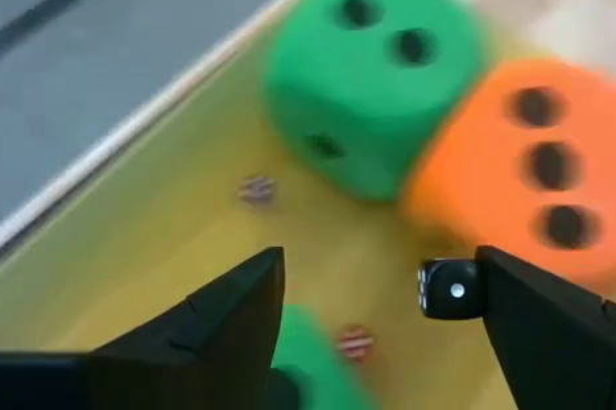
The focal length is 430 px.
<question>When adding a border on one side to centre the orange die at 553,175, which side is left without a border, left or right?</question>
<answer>left</answer>
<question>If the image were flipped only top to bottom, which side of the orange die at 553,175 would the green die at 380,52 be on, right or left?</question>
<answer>left</answer>
